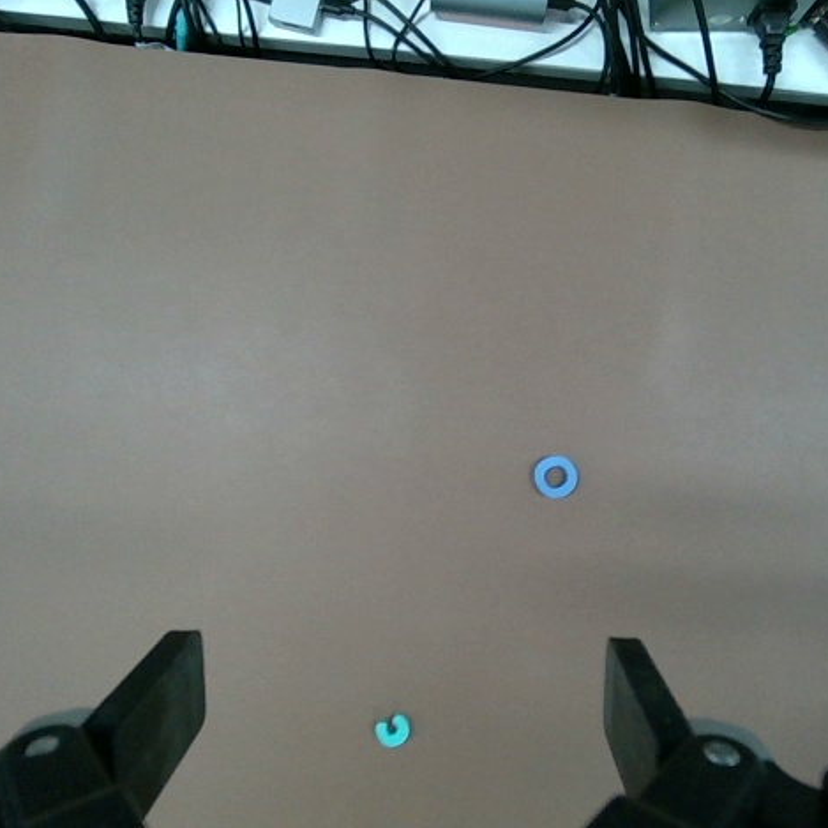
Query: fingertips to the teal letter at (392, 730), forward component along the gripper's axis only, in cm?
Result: 35.2 cm
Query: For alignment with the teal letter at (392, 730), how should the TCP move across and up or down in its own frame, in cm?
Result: 3.4 cm left, then 21.9 cm down
